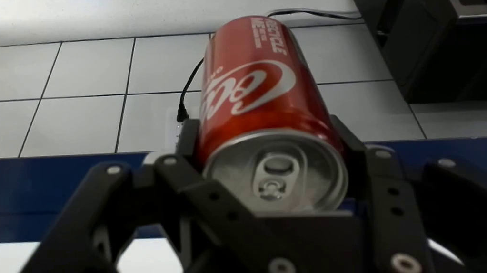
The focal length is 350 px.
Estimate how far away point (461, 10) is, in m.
0.451
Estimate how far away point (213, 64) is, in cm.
17.1
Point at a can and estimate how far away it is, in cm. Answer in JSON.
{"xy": [269, 151], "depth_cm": 12.5}
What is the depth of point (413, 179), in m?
0.113
